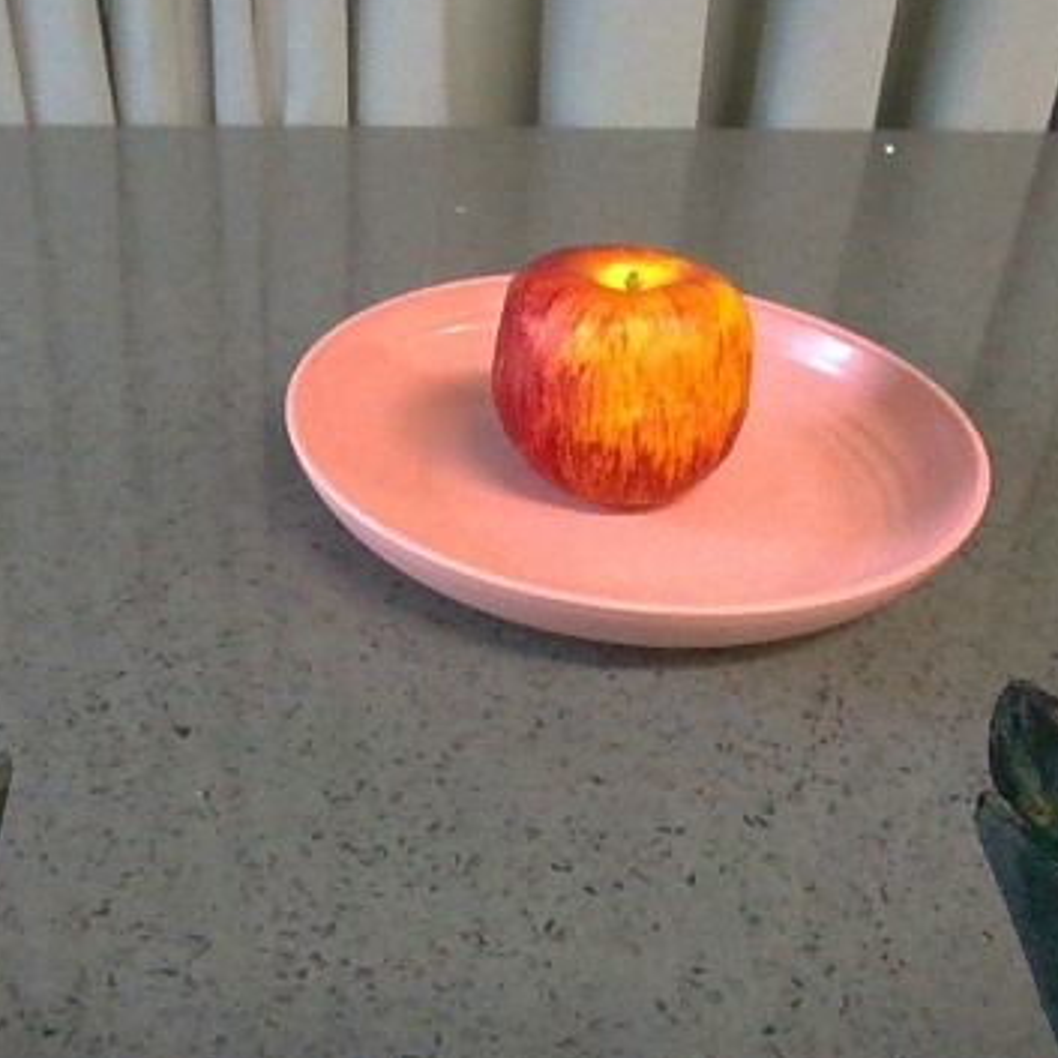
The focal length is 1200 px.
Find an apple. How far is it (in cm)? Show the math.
Pixel: (624, 376)
Endpoints: (600, 504), (643, 247)
Apparent span = √((643 - 600)² + (504 - 247)²) = 261 px
True span ≈ 7.2 cm
Depth = focal length · true span / apparent span = 1200 · 7.2 / 261 = 33.1 cm
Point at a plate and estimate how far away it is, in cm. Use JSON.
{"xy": [837, 526], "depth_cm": 32.8}
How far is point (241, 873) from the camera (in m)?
0.232
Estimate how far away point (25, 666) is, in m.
0.285
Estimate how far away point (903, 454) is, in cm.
34.1
